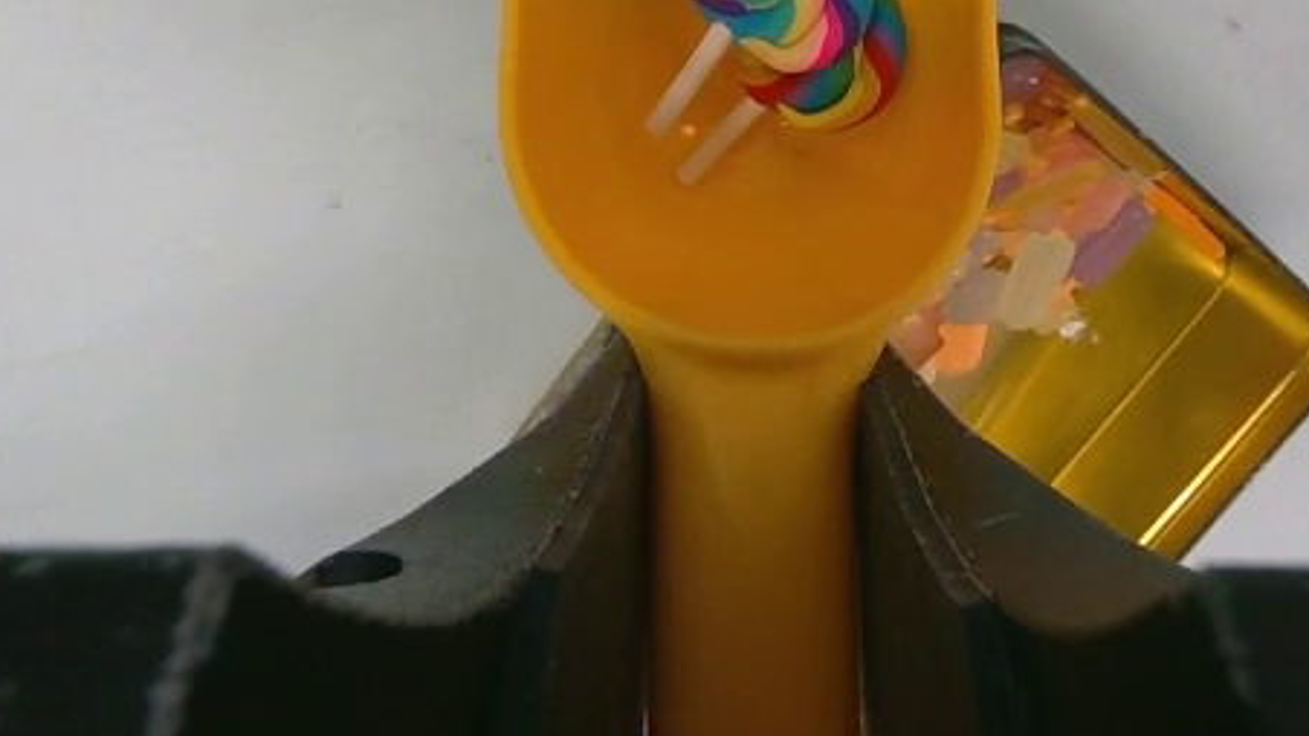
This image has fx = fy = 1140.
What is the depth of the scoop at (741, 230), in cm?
12.6
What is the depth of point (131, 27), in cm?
21.4
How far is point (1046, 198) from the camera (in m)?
0.273
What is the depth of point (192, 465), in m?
0.259
